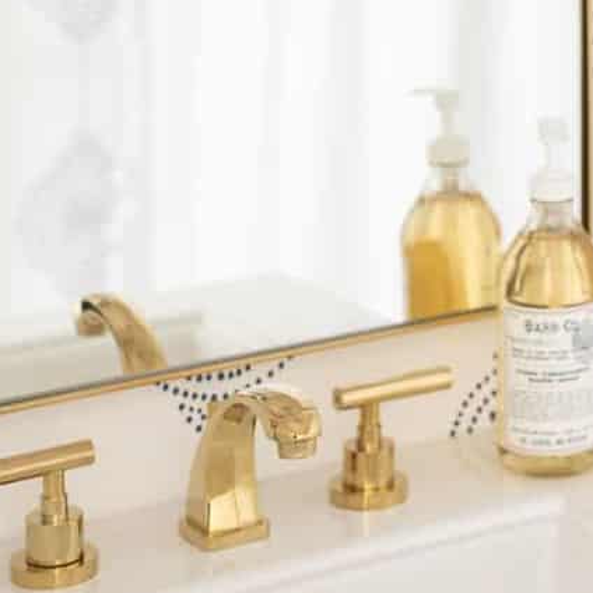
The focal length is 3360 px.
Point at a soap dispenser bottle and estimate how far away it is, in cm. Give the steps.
Pixel: (551, 329)
Endpoints: (550, 473), (554, 118)
Size in the image = sqrt((554 - 550)**2 + (473 - 118)**2) = 355 px
Real size ~ 21.3 cm
Distance from the camera = focal length * real size / size in the image = 3360 * 21.3 / 355 = 201.6 cm
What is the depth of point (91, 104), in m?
1.952
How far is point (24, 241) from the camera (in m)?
1.935
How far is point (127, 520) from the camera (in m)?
1.966
